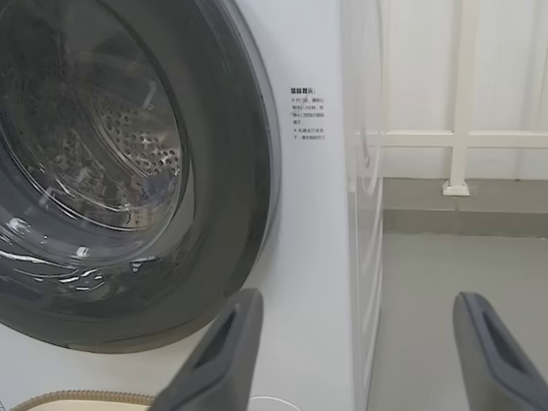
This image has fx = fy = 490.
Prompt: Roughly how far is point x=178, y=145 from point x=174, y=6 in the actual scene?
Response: roughly 131 millimeters

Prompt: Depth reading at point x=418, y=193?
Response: roughly 1114 millimeters

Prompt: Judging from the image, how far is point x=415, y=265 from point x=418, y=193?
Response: roughly 197 millimeters

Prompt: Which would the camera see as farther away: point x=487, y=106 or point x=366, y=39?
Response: point x=487, y=106

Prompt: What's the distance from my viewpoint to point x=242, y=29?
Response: roughly 397 millimeters

